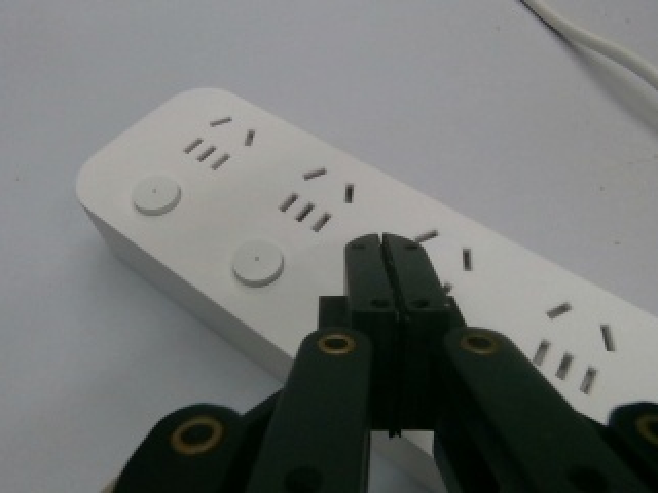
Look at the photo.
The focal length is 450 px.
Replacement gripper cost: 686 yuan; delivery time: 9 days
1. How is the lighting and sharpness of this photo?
The photo is rather dim and grayish, with a slightly soft, grainy look.
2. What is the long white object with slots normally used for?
Plugging in electrical devices
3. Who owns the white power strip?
Can't tell from the photo
4. What's the depth of the button @ 260,266 in this frame?
The estimated depth of the button @ 260,266 from the camera is 12.8 centimetres.
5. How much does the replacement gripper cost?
686 yuan
6. Distance from the button @ 260,266 to the point at 40,426?
Measured point to point, the point at 40,426 and the button @ 260,266 are 8.3 centimetres apart.
